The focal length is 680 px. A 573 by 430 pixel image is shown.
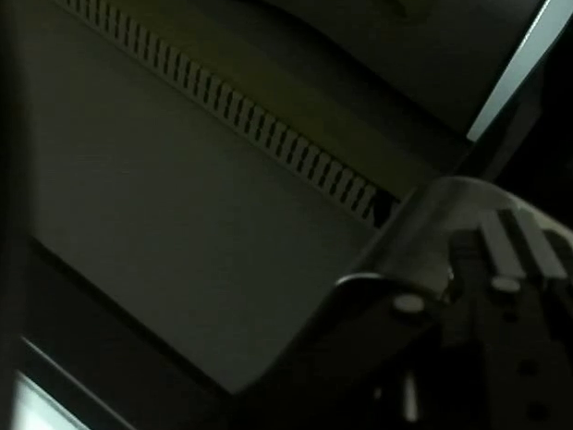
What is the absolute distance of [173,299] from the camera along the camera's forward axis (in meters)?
0.617

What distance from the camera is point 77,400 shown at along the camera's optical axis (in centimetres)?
54.7

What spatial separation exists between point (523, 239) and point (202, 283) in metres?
0.499

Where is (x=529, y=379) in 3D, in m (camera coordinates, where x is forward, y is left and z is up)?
(0.092, -0.034, -0.023)

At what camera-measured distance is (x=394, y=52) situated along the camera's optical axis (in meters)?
0.681

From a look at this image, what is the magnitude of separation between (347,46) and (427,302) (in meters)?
0.629

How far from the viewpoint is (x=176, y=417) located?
53.3 cm

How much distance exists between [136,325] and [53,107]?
0.868 ft

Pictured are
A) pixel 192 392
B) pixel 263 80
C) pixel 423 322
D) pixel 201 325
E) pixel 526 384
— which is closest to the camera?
pixel 526 384

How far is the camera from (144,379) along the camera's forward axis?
1.805ft

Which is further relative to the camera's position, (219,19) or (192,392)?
(219,19)

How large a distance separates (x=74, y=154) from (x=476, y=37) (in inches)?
15.80

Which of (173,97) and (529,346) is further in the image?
(173,97)

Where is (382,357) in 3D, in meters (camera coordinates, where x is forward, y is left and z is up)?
(0.106, -0.015, -0.022)

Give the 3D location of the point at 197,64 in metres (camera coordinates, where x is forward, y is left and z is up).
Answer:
(0.685, 0.087, 0.150)

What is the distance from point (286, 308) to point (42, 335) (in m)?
0.196

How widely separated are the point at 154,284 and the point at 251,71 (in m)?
0.224

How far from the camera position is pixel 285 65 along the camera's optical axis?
0.697 m

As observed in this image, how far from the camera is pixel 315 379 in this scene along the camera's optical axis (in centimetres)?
10.2

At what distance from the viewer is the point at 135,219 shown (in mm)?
659

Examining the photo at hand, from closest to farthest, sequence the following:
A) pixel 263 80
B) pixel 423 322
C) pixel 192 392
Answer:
pixel 423 322
pixel 192 392
pixel 263 80

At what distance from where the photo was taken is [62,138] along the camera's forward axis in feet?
2.292

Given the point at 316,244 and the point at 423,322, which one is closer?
the point at 423,322
